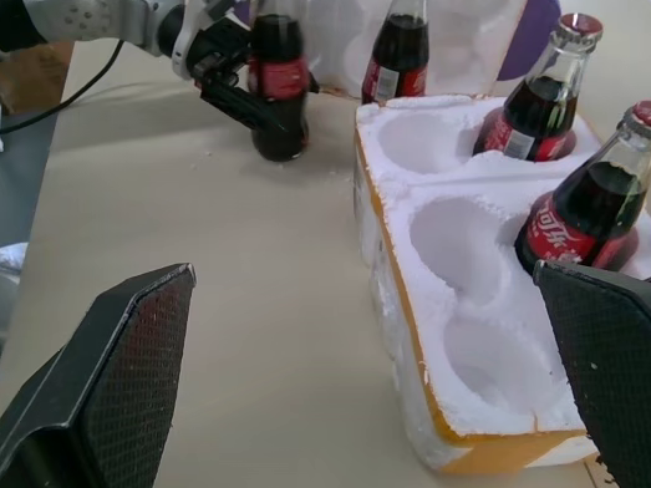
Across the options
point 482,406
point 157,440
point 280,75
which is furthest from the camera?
point 280,75

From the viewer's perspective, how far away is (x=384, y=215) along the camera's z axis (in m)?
0.318

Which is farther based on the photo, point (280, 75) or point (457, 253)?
point (280, 75)

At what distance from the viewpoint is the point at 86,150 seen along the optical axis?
0.473 m

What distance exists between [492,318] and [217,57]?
0.288 meters

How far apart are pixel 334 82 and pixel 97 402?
49.5 cm

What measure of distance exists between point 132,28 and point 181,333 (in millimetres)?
393

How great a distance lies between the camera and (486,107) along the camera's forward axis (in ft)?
1.234

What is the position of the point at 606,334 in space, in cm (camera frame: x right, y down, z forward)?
(4.6, 1.5, 8.2)

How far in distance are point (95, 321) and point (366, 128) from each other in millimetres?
317

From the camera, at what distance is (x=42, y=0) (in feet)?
1.190

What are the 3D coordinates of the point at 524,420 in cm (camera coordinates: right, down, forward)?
(9.7, 8.6, 24.2)

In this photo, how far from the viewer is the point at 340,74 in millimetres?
503

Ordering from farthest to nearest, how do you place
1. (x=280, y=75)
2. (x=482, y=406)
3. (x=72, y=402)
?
(x=280, y=75) > (x=482, y=406) > (x=72, y=402)

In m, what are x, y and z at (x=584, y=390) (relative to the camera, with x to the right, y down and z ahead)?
(0.046, 0.026, 0.089)

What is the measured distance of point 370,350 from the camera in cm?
36.1

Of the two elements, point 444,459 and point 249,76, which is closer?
point 444,459

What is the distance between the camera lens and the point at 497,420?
24.0 centimetres

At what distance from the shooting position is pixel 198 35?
1.283 feet

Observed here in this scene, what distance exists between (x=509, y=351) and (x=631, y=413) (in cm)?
22.5

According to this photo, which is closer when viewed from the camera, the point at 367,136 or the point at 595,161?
the point at 595,161

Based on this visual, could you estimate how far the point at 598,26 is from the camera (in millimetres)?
304

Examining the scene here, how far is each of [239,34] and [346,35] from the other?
0.125m
